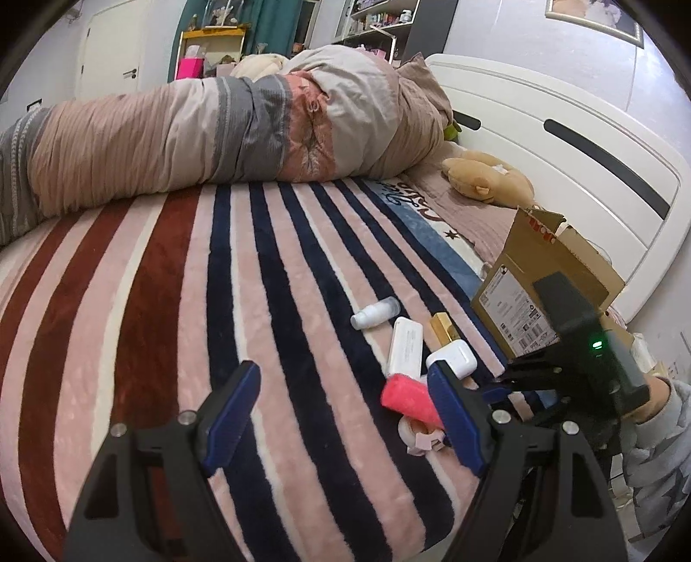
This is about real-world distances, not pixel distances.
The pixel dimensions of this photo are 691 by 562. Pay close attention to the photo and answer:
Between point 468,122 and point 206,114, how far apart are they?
3.344ft

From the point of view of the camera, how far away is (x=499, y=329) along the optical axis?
320mm

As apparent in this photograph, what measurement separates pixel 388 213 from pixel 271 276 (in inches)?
12.67

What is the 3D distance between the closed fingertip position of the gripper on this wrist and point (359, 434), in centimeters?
11.6

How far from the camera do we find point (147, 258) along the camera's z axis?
0.291 meters

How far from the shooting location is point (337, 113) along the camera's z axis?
1.474ft

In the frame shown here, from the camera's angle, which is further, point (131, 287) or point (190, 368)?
point (131, 287)

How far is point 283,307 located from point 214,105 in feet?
1.333

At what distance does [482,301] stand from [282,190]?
17.41 inches

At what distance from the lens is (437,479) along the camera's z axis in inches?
7.17

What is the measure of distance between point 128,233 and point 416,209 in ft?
1.972

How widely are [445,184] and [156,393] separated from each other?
0.714 m

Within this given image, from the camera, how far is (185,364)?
0.209 metres

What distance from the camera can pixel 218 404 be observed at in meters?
0.087

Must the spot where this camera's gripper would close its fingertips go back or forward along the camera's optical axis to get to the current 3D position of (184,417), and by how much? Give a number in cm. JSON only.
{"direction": "back", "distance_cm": 6.0}

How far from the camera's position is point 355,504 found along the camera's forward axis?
15.8 cm

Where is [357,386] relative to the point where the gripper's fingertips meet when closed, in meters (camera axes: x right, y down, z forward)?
(0.012, 0.054, 0.111)

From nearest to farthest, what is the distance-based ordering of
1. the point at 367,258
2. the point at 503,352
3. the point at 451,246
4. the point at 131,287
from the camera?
the point at 131,287
the point at 503,352
the point at 367,258
the point at 451,246

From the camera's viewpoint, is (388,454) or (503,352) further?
(503,352)

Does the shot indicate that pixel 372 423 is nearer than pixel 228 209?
Yes

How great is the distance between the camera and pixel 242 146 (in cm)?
42.3

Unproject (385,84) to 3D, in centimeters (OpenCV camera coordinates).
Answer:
(8.8, -45.0, 43.8)

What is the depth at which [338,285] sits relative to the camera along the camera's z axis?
0.339 meters

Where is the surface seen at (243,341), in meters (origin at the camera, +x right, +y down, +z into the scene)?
(-0.101, 0.048, 0.247)

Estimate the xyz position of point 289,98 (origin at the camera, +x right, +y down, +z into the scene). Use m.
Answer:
(-0.111, -0.387, 0.417)

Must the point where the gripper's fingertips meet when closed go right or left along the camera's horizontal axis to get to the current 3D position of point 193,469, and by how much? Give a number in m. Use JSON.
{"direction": "left", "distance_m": 0.041}

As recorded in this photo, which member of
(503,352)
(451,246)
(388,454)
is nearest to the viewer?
(388,454)
